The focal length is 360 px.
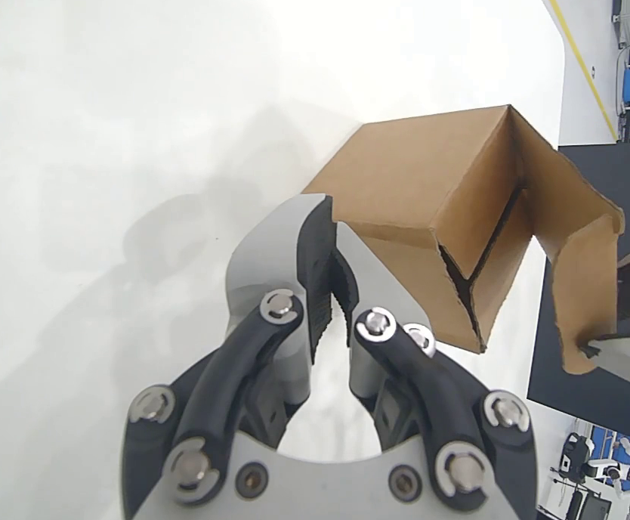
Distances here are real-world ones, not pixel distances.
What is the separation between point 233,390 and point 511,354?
0.476 m

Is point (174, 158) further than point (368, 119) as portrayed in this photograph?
No

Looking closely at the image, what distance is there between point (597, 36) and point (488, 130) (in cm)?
528.7

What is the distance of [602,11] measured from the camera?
12.206ft

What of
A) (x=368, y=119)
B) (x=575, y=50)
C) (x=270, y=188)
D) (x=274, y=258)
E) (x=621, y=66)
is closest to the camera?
(x=274, y=258)

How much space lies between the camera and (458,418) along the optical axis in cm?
6.8

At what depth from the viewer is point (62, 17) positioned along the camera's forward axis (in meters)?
0.101

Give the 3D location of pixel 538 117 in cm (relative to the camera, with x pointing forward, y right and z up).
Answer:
(41.6, 27.5, 17.4)

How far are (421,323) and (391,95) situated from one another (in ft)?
0.573

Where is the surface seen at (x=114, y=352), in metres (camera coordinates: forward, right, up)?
(0.128, -0.069, -0.032)

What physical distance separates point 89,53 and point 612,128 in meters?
6.643

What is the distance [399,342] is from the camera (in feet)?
0.264

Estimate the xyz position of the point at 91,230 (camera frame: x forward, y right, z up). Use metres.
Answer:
(0.117, -0.073, 0.009)

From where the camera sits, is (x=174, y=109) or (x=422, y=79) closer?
(x=174, y=109)

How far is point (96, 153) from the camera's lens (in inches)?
4.50

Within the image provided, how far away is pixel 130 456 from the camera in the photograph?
0.214 feet

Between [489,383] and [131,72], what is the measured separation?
444mm

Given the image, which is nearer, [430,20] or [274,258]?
[274,258]

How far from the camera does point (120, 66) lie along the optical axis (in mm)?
114

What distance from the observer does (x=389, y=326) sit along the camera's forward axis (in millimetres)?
84

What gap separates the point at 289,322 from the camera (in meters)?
0.078

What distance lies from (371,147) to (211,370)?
0.447 feet

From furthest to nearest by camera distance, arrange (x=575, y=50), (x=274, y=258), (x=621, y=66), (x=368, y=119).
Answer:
(x=621, y=66)
(x=575, y=50)
(x=368, y=119)
(x=274, y=258)
